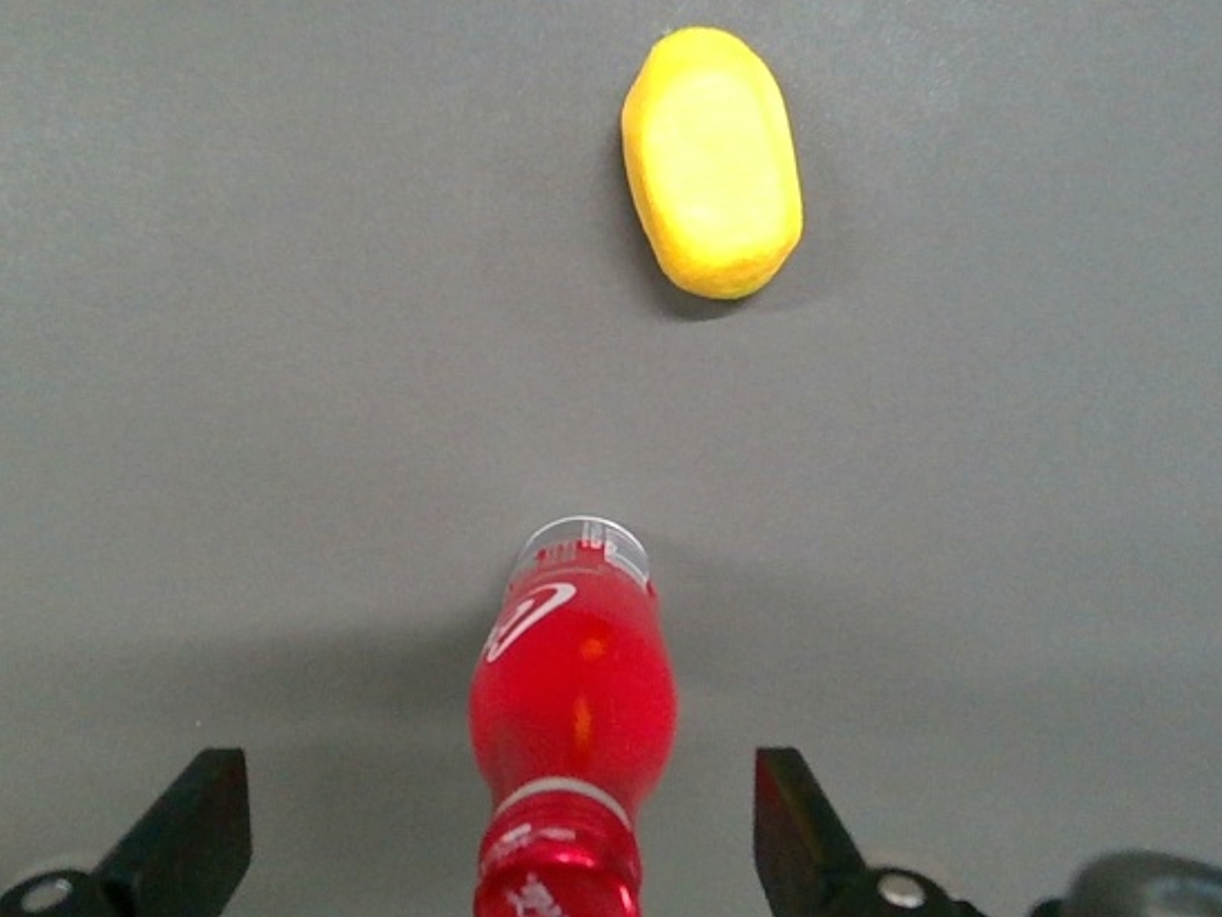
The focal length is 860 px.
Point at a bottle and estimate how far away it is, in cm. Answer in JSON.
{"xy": [574, 757], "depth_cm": 16.4}
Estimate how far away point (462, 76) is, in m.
0.294
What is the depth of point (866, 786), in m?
0.330
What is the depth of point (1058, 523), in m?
0.311
